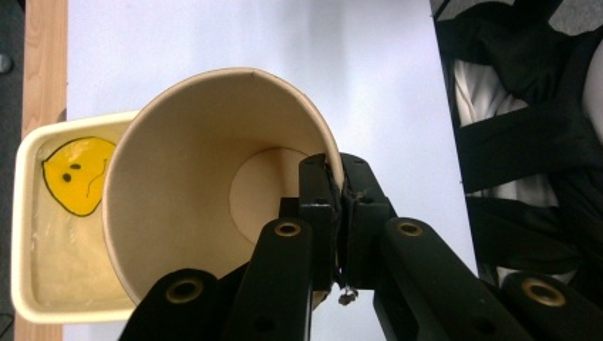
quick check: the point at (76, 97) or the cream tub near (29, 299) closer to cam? The cream tub near (29, 299).
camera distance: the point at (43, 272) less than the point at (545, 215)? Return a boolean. True
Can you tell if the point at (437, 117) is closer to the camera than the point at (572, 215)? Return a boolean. False
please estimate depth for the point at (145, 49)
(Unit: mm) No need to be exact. 425 mm.
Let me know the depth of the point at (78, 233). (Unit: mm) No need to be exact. 295 mm.
